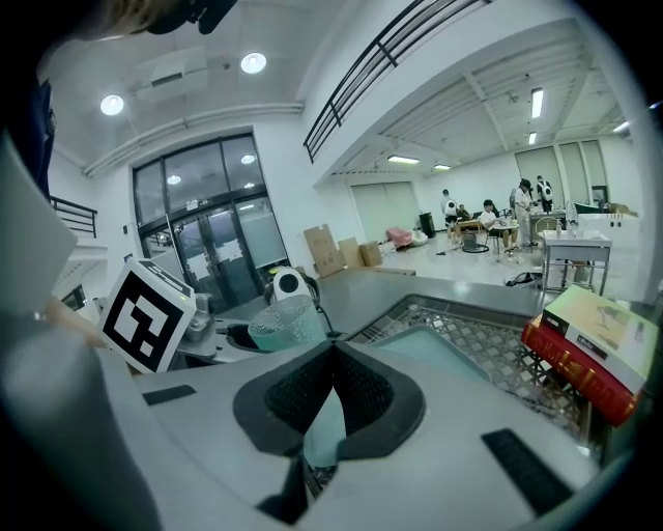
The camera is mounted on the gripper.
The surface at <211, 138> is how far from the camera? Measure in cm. 287.9
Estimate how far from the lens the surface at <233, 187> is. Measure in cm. 332.4
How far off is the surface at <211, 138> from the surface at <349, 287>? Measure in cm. 520.1
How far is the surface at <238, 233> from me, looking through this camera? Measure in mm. 3482
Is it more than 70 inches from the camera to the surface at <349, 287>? Yep
